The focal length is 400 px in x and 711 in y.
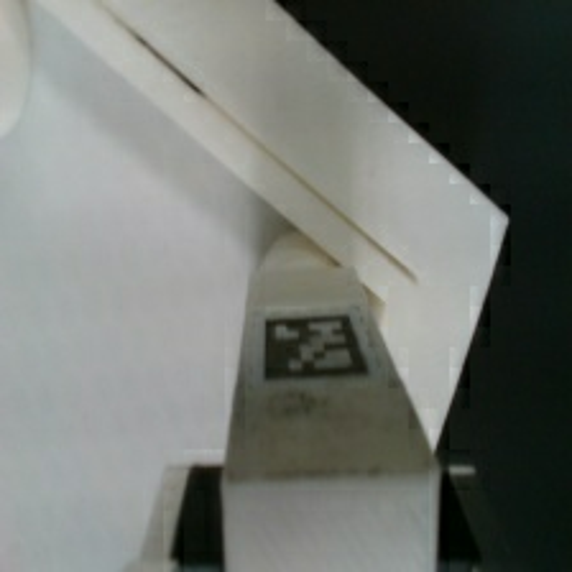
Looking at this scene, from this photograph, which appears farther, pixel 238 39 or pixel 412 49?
pixel 412 49

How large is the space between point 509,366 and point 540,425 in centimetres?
2.0

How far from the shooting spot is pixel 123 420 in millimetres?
149

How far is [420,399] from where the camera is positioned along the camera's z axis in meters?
0.125

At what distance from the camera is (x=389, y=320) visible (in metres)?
0.121

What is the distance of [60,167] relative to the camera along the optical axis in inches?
5.34

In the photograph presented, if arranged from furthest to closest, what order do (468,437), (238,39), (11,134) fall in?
(468,437) > (11,134) > (238,39)

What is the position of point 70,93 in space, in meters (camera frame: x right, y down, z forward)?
(-0.072, -0.035, 0.133)

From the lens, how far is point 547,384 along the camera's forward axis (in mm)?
155

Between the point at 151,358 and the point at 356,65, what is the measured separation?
9.2 cm

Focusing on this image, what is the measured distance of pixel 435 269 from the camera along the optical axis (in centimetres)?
11.9

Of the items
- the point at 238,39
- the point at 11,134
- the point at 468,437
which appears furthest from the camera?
the point at 468,437

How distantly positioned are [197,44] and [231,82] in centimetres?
1.0

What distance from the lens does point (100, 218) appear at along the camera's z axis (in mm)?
139

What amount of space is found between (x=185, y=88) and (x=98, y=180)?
47mm

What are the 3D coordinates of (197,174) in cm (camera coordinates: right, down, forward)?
(-3.2, -2.0, 13.8)

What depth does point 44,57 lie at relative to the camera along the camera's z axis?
0.131 meters

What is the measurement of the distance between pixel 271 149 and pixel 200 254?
0.042 m

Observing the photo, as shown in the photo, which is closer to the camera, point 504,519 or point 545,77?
point 545,77

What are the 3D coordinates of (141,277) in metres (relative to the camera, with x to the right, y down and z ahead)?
(-0.052, -0.001, 0.142)

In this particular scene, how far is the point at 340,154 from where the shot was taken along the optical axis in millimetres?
113

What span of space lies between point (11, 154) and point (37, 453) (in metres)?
0.061

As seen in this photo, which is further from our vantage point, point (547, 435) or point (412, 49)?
point (547, 435)
